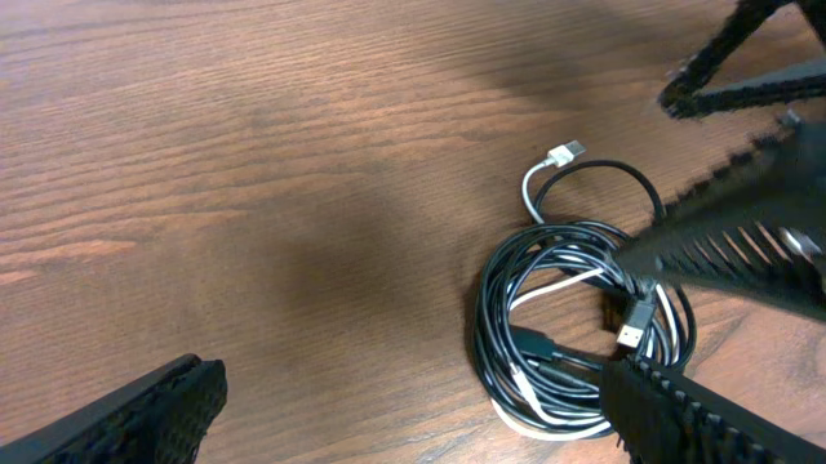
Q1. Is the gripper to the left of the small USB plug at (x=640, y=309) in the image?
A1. Yes

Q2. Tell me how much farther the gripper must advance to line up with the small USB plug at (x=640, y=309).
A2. 136mm

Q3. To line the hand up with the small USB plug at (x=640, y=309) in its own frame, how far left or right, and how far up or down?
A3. Right 136mm / down 81mm

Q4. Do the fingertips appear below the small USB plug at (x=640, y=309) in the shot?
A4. Yes

